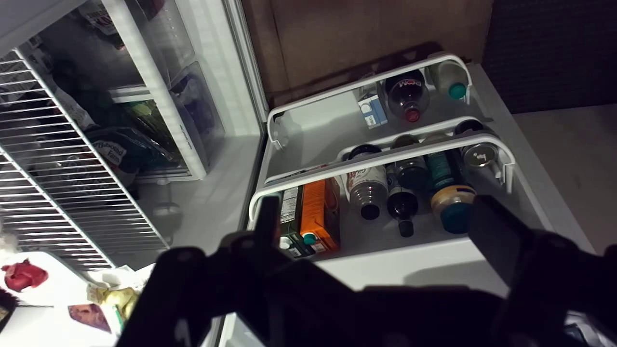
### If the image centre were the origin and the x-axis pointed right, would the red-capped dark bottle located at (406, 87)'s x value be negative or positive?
positive

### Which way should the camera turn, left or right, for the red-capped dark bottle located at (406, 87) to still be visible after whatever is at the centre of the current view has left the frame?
right

